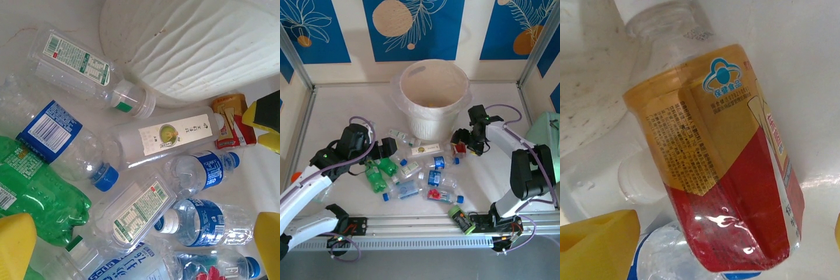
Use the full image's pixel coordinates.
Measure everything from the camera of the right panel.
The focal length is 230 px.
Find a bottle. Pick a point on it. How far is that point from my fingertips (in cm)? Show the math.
Where the fingertips would meet: pixel (737, 221), depth ≈ 9.4 cm
Bottle: pixel (718, 169), depth ≈ 8.5 cm
Forward = object depth − fingertip depth = 8.5 − 9.4 = -0.9 cm
Right of the fingertips ≈ -0.7 cm
Down from the fingertips ≈ -2.3 cm
Total distance = √(forward² + right² + down²) = √((-0.9)² + (-0.7)² + (-2.3)²) = 2.6 cm
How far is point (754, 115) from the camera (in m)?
0.088
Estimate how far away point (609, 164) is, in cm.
18.7
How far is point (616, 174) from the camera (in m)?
0.188
